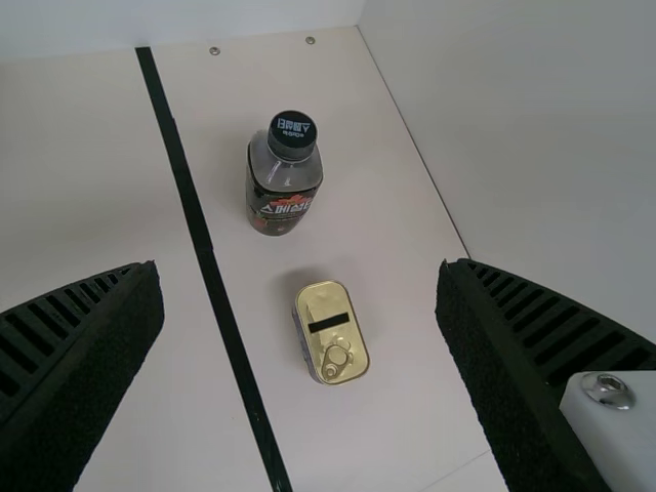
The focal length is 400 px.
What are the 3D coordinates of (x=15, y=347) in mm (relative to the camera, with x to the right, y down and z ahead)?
(-59, 19, 75)

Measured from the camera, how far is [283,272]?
0.458 m

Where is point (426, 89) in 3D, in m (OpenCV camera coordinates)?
(0.127, -0.201, 0.518)

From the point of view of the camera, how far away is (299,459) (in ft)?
1.298

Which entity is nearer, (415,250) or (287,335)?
(287,335)

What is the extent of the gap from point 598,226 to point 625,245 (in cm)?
2.8

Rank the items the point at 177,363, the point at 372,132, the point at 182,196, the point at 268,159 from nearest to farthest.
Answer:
1. the point at 268,159
2. the point at 177,363
3. the point at 182,196
4. the point at 372,132

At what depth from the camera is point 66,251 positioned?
1.351 ft

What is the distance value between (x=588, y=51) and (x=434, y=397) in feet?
1.192

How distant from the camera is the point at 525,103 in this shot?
0.394 meters

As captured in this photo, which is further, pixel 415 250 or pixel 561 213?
pixel 415 250

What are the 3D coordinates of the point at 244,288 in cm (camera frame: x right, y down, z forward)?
(-9.2, 4.7, 44.1)

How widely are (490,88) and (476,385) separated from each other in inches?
16.43

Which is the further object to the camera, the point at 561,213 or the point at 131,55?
the point at 131,55

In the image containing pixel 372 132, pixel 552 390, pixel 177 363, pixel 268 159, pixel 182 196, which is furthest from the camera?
pixel 372 132

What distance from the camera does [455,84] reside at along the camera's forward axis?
1.547 feet

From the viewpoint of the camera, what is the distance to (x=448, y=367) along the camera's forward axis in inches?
18.26

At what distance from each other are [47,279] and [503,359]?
452 mm

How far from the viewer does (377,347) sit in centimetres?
45.3

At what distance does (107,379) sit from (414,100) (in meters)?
0.539

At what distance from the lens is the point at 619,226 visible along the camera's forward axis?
34.3 centimetres

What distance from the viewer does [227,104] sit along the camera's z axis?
0.518 metres

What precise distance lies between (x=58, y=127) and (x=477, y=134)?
1.574 ft
